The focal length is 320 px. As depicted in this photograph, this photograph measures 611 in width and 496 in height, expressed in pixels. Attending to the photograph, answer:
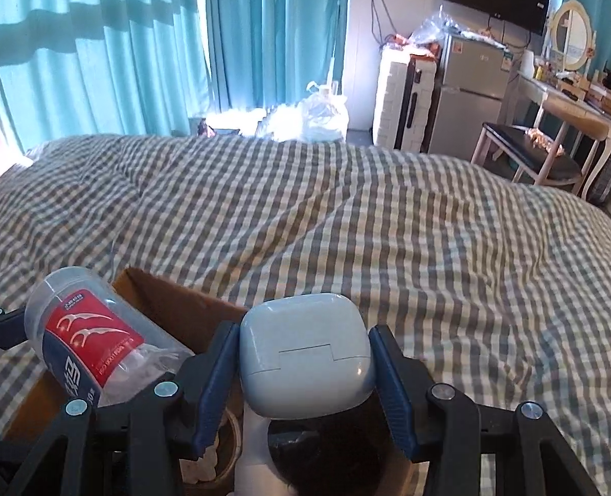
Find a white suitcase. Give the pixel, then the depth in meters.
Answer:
(398, 100), 1.519 meters

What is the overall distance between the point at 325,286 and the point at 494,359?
181mm

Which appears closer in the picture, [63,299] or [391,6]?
[63,299]

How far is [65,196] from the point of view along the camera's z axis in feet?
1.24

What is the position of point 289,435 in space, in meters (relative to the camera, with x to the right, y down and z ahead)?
(-0.011, 0.121, 0.177)

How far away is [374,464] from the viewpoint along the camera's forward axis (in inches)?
6.25

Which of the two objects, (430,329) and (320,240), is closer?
(430,329)

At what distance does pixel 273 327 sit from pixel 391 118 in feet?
5.74

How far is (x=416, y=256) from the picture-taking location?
33.5 centimetres

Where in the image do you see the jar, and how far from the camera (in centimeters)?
[91, 345], 10.3 centimeters

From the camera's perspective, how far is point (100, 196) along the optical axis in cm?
40.8

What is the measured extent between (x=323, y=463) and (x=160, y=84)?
1723 millimetres

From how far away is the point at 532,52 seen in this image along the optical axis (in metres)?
1.29

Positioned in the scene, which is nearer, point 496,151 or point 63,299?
point 63,299

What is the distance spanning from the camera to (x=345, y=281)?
312mm

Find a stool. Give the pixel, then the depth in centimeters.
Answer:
(517, 145), 115.4 centimeters

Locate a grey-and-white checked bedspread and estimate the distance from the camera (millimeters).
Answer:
(408,238), 355 millimeters

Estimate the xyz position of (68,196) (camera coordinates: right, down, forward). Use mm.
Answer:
(-366, -79, 383)

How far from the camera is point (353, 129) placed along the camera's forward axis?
2083mm

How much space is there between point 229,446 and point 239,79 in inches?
89.92

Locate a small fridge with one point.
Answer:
(469,95)

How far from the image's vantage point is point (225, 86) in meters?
2.01

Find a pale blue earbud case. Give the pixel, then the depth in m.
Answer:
(306, 355), 0.102 m
